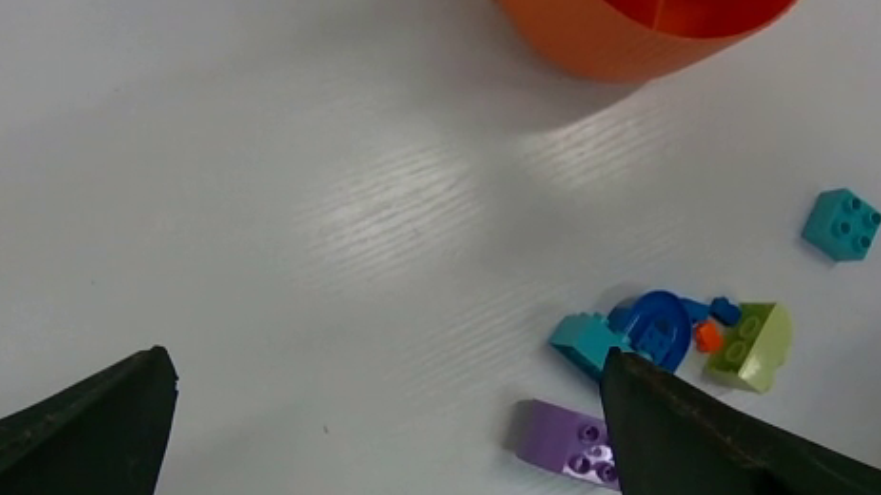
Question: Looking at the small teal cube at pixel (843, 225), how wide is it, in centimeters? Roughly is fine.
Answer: 4

